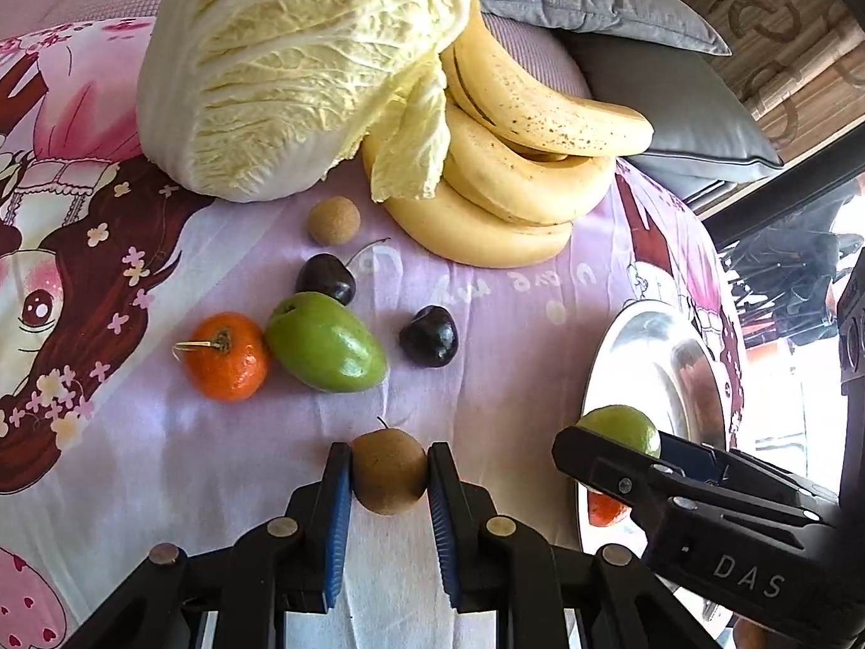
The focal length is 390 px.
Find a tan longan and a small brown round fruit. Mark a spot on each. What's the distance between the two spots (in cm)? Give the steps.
Tan longan: at (332, 220), depth: about 17.5 cm
Small brown round fruit: at (389, 472), depth: about 10.6 cm
Offset across the image: about 10.1 cm
Depth offset = 17.5 - 10.6 = 6.9 cm
Straight-line distance = sqrt(offset across the image^2 + depth offset^2) = sqrt(10.1^2 + 6.9^2) = 12.2 cm
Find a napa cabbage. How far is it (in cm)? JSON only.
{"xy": [299, 55], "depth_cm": 8.3}
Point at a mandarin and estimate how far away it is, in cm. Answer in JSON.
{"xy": [227, 356], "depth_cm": 14.0}
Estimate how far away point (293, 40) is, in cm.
7.8
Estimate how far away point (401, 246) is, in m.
0.208
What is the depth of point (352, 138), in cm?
13.2
